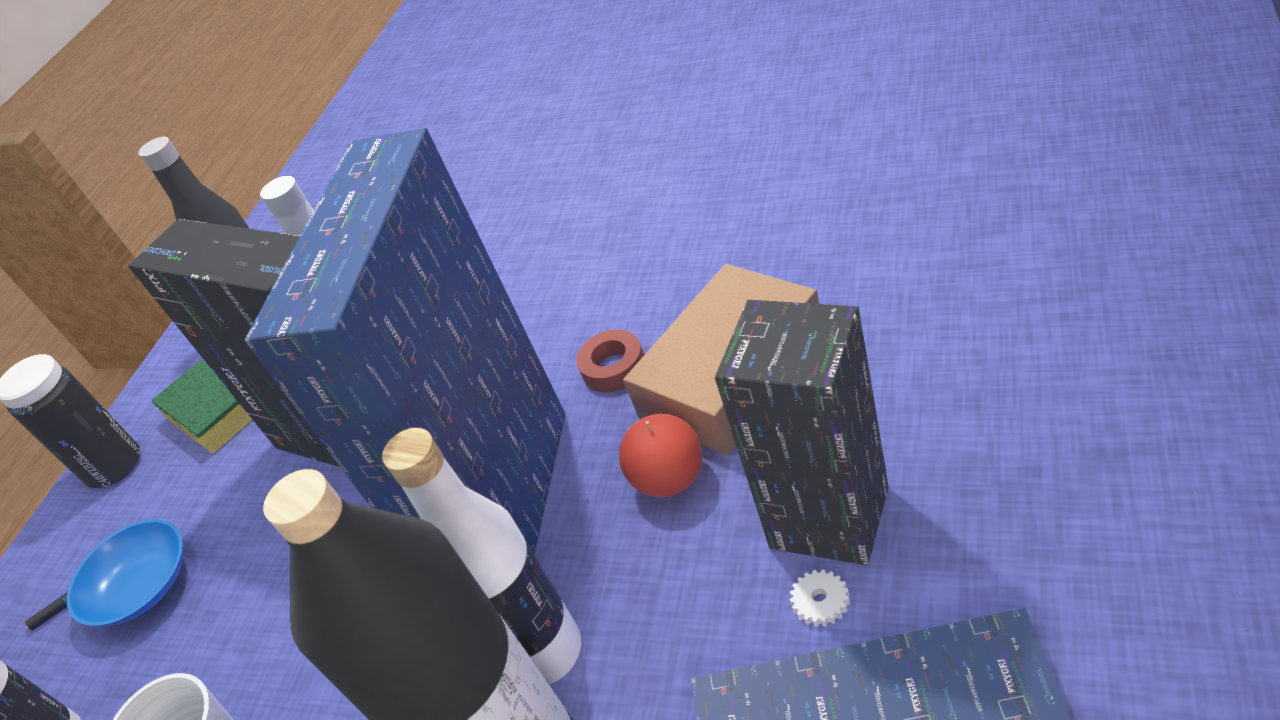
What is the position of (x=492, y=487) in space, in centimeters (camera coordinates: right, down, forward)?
(-10.6, 9.1, 73.8)

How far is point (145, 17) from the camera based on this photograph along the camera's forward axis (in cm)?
446.3

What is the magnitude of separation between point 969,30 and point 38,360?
1.005 meters

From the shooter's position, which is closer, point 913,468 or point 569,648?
point 569,648

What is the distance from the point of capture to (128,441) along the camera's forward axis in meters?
0.998

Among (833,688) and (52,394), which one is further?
(52,394)

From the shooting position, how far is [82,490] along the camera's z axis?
1.004m

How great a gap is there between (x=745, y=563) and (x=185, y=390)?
0.605 metres

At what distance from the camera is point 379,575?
18.91 inches

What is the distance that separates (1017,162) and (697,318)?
0.358m

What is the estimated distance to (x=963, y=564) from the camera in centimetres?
69.7

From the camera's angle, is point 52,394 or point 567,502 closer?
point 567,502

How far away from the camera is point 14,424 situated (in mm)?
2598

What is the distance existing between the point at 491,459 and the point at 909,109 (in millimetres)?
609

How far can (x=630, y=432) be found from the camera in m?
0.787

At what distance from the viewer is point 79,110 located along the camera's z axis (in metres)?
3.929

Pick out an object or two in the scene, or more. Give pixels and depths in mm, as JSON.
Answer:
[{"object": "gear", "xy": [824, 607], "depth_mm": 694}, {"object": "battery", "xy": [47, 612], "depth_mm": 888}]

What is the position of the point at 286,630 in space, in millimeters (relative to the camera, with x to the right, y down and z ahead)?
(-280, 214, 815)
